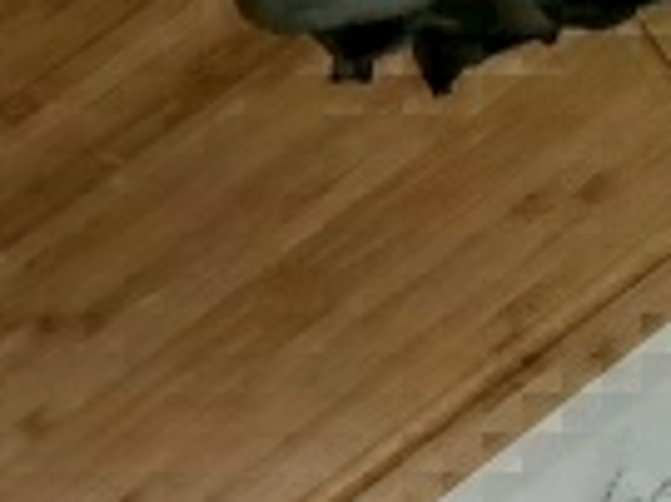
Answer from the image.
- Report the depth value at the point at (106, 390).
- approximately 0.444 m
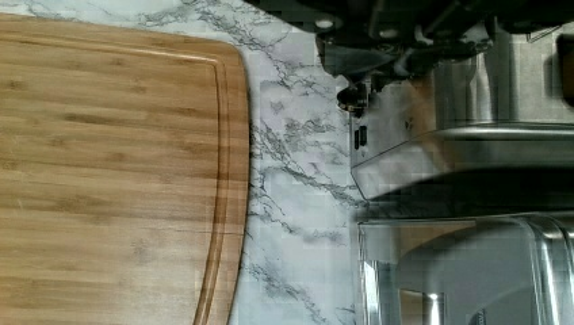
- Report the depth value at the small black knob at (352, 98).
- approximately 0.327 m
